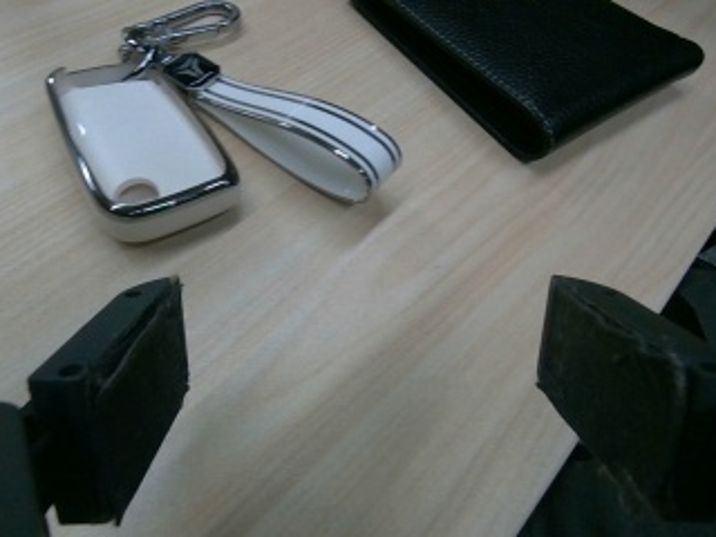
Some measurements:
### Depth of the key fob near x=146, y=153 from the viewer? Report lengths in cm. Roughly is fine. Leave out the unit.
14

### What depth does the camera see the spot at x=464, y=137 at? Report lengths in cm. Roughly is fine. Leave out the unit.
18

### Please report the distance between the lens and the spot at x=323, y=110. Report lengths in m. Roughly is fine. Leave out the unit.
0.15

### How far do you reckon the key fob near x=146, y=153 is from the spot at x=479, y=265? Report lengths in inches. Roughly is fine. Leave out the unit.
4

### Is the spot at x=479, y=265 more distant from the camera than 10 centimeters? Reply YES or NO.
YES.

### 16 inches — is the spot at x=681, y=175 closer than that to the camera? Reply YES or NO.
YES.

